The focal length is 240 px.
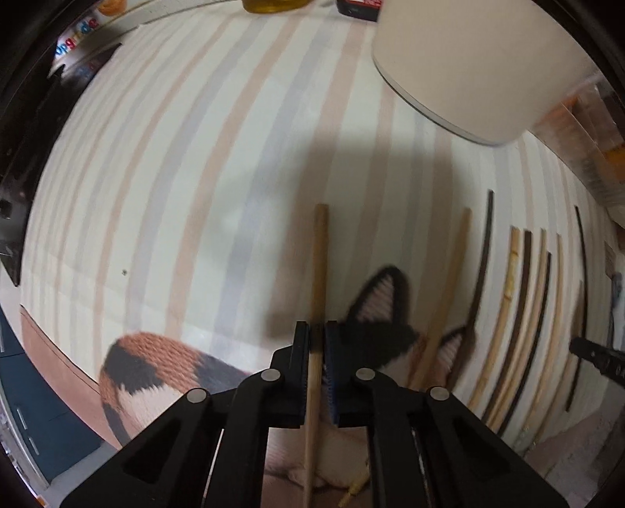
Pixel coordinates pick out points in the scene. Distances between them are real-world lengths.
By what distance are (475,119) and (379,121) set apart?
0.285ft

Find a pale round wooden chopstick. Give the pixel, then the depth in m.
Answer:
[319,270], 0.137 m

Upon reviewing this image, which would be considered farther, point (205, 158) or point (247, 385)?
point (205, 158)

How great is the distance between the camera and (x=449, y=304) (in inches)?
5.48

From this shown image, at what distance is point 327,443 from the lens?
0.125m

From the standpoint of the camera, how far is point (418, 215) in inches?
5.66

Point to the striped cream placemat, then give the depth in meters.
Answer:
[176,176], 0.146 meters

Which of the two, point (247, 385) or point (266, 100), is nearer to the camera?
point (247, 385)

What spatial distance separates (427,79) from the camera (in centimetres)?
12.6

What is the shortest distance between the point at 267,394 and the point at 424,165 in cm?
16.4

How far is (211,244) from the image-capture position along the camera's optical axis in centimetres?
14.2

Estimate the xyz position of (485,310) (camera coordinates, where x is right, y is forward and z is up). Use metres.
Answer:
(0.122, 0.139, -0.034)

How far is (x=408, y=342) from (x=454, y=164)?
5.18 inches

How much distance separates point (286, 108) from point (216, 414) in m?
0.185

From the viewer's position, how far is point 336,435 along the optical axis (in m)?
0.126

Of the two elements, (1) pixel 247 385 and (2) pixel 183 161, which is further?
(2) pixel 183 161

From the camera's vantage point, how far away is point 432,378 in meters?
0.134

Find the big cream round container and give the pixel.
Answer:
[481, 67]

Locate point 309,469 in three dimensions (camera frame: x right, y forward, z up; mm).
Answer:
(-4, 121, -141)

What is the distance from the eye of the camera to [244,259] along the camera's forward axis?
5.58 inches
